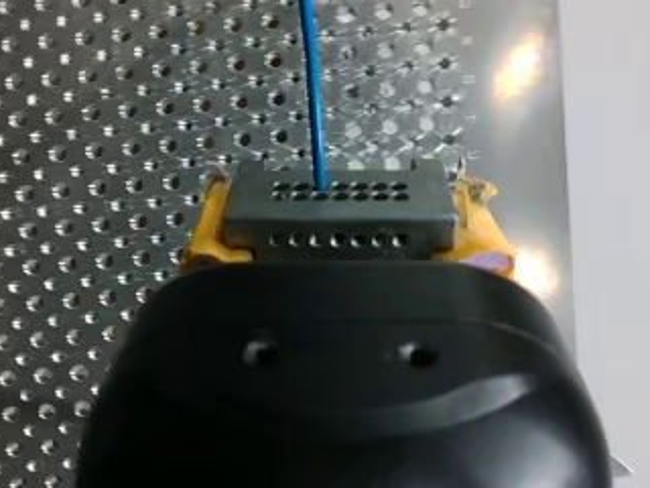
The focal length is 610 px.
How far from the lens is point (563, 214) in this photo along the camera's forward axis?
1.081 ft

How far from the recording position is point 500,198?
330mm

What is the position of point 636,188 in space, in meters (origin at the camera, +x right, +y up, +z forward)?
(0.171, 0.031, 0.337)

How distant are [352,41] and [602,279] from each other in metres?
0.189

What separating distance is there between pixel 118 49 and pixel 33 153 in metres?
0.073

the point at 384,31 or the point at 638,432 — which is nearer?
the point at 384,31

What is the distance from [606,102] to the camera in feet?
1.095

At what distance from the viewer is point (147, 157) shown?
0.330 meters

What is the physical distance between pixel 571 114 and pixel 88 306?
28.3 cm

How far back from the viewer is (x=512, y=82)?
0.328m

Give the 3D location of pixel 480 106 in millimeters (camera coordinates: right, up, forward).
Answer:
(83, 73, 328)

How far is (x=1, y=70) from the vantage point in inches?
12.97

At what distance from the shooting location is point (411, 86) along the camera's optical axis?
0.328m

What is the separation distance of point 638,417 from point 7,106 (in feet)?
1.282

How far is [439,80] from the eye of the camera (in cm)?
32.8

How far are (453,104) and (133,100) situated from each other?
0.173m

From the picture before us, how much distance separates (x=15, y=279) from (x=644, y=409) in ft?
1.178

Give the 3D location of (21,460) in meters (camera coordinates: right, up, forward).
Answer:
(-0.168, -0.120, 0.336)

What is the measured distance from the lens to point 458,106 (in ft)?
1.077
